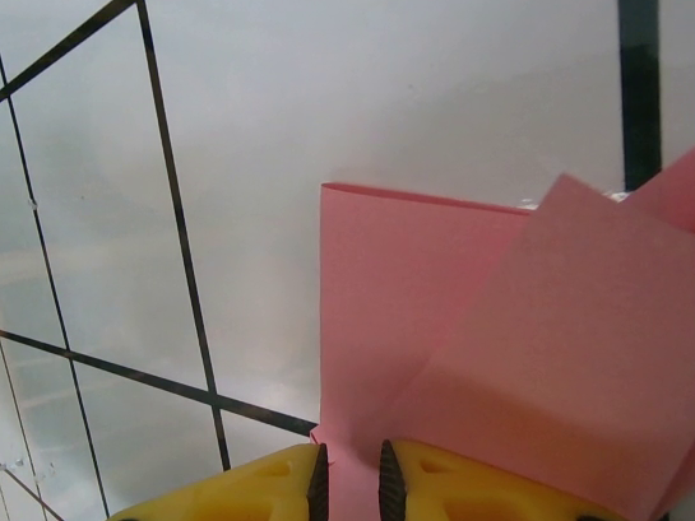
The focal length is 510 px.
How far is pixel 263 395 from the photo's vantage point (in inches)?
4.54

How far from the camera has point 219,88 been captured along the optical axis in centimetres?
10.4

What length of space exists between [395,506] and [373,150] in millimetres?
56

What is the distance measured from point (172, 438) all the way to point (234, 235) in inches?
3.05

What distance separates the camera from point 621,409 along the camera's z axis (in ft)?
0.200

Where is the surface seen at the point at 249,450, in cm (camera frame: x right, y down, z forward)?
(-2.5, 4.8, 12.4)

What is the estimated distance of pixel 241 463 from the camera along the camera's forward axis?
0.417 ft

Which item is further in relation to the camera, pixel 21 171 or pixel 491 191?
pixel 21 171

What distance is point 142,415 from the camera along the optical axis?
6.38 inches

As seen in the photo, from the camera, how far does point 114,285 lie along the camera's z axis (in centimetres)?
15.6

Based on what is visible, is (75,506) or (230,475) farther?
(75,506)

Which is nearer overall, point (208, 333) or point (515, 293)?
point (515, 293)

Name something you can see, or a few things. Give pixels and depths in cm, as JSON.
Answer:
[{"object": "paper", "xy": [513, 340], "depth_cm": 6.9}]

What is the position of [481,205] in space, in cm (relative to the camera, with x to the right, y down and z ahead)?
(1.9, -0.8, 7.2)

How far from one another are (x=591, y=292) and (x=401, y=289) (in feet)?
0.096

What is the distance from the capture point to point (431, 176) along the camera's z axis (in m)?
0.076

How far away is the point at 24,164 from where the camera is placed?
18.6cm

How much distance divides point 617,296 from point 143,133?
0.371ft
